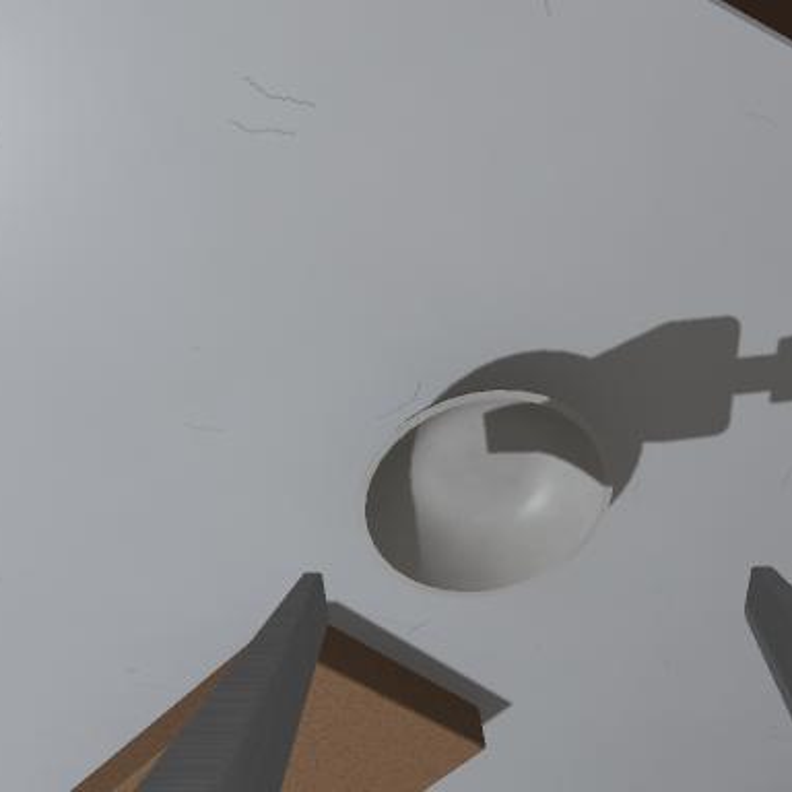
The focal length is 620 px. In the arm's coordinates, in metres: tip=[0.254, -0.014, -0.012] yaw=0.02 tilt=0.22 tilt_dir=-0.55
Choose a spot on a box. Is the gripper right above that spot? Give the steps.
Box: pixel (343, 729)
Going straight down, the gripper lands at: (479, 425)
Gap right in the image ≈ -0.065 m
Gap up in the image ≈ -0.129 m
Image right, in the arm's axes = (cos(yaw), sin(yaw)) = (cos(0.02), sin(0.02)) = (1.000, 0.020)
Image up, in the arm's axes = (-sin(yaw), cos(yaw)) = (-0.020, 1.000)
Move = gap right · image right + gap up · image up = -0.065 · (1.000, 0.020) + (-0.129) · (-0.020, 1.000) = (-0.062, -0.130) m
Target = tip + move = (0.254, -0.014) + (-0.062, -0.130) = (0.192, -0.144) m
Length of the move = √((-0.062)² + (-0.130)²) = 0.144 m
Lined up (within 0.02 m)? 0.144 ≥ 0.02, so no
